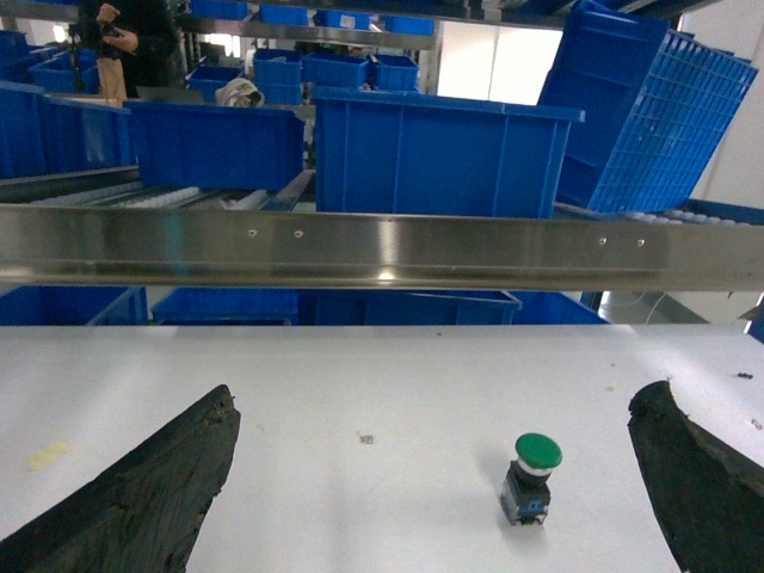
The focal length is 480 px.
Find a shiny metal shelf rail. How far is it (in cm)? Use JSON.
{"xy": [447, 251], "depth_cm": 61.2}
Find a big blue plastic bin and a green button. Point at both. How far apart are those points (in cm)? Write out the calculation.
Big blue plastic bin: pixel (414, 154), depth ≈ 59.0 cm
Green button: pixel (540, 450), depth ≈ 38.1 cm
Gap in the image plane ≈ 31.2 cm
Depth gap = 59.0 - 38.1 = 20.9 cm
Straight-line distance = sqrt(gap in the image plane^2 + depth gap^2) = sqrt(31.2^2 + 20.9^2) = 37.6 cm
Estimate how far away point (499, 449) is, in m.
0.48
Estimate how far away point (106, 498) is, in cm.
6.8
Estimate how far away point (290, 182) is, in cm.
99.2
